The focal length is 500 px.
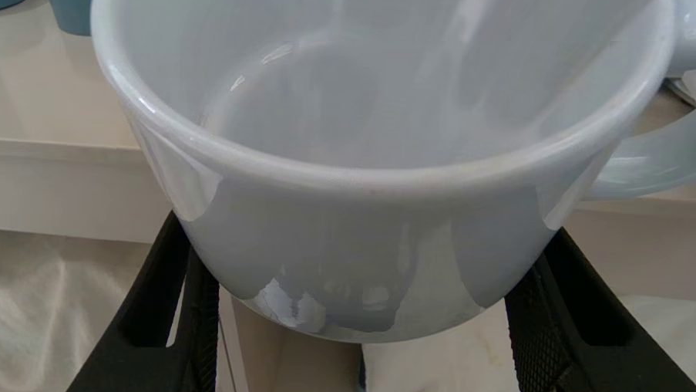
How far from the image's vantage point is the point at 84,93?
1.330 ft

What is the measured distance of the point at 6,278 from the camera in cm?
63.7

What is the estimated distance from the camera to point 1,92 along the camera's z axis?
40.2cm

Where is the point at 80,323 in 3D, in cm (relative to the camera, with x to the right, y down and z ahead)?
(-35.4, 16.8, 63.4)

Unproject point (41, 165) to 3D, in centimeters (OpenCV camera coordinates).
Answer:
(-23.0, -2.3, 36.3)

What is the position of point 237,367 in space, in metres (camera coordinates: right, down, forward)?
(-0.121, 0.187, 0.535)

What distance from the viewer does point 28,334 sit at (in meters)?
0.65

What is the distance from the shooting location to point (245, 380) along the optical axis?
55.1 centimetres

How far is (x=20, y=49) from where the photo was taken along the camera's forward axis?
469 millimetres

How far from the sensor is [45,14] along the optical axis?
543 mm

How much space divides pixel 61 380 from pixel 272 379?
0.29 metres

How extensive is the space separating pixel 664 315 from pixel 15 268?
792 mm

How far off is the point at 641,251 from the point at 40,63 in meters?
0.52

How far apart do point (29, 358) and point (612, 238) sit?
2.398 ft

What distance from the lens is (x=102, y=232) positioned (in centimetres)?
40.8

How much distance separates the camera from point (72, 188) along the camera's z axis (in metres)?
0.38
